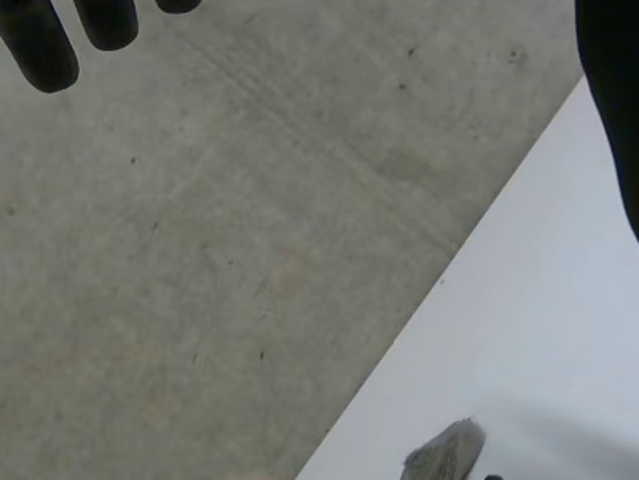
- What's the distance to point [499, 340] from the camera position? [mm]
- 459 millimeters.
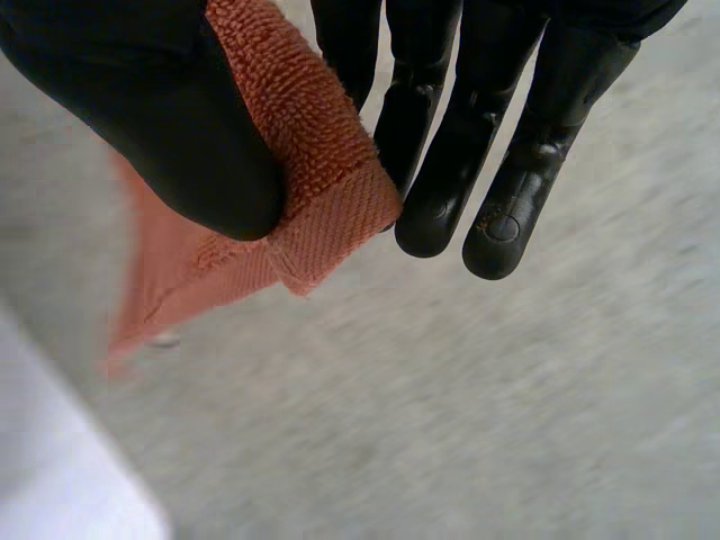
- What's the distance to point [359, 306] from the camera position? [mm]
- 596 millimeters.
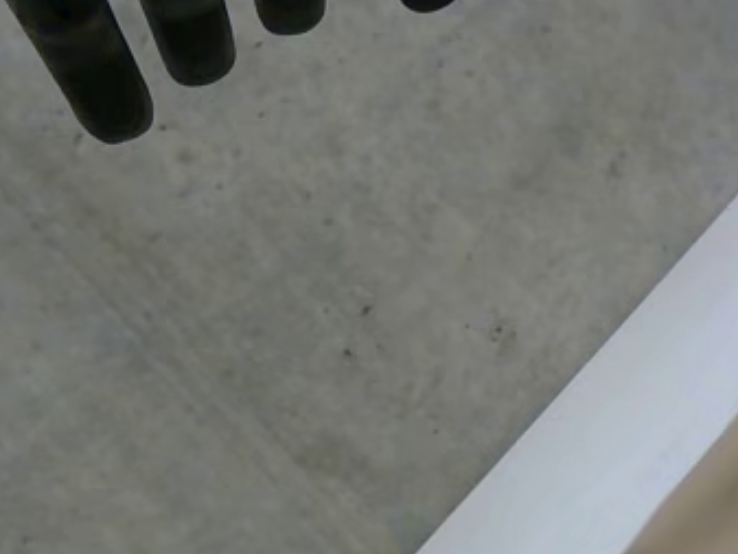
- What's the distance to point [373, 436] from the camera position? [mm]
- 686 millimeters.
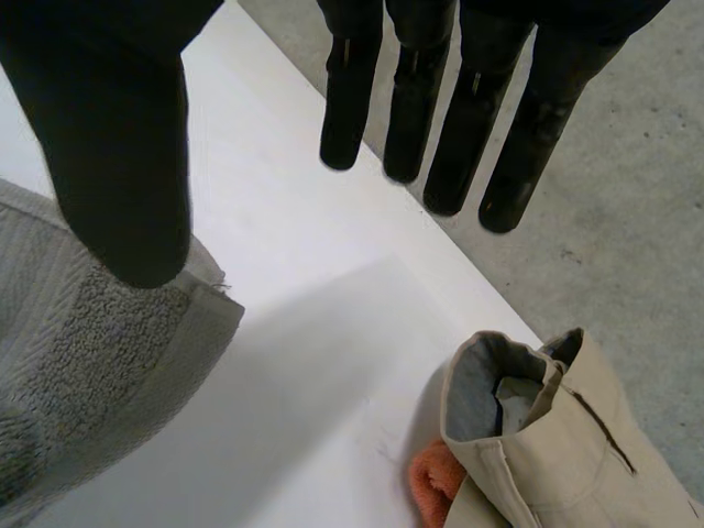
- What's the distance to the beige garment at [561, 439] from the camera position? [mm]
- 206 millimeters.
